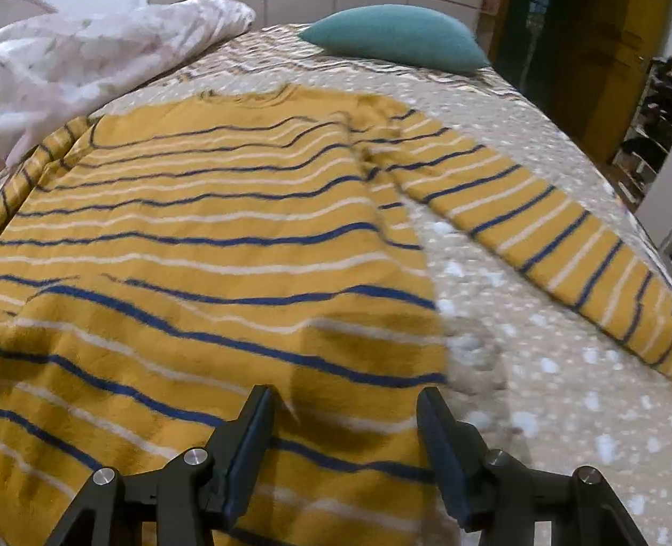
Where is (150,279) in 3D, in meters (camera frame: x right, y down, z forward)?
(-0.106, 0.002, 0.167)

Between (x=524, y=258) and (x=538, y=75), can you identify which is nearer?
(x=524, y=258)

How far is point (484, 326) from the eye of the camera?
16.7 cm

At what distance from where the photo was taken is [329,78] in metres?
0.47

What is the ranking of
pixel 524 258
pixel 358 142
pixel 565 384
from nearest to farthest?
pixel 565 384, pixel 524 258, pixel 358 142

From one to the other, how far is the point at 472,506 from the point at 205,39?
109.1 cm

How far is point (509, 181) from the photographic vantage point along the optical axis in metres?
0.26

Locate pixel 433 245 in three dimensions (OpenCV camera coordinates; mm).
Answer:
(63, -19, 209)

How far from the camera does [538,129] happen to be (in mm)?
413

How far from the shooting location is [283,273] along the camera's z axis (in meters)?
0.17

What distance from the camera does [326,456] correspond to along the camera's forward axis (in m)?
0.11

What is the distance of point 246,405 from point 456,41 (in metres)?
0.78

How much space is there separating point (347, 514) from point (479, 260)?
169 mm

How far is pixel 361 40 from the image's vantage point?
0.60 metres

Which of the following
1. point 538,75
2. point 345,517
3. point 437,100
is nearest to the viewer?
point 345,517

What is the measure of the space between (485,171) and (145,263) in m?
0.28

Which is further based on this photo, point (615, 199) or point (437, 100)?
point (437, 100)

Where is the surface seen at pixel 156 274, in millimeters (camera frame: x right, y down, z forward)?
(-104, -1, 171)

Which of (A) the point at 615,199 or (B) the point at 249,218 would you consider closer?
(B) the point at 249,218

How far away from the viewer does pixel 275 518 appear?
93 mm

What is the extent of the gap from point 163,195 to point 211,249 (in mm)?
88

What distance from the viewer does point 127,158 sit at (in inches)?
11.18

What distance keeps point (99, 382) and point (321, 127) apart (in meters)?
0.24
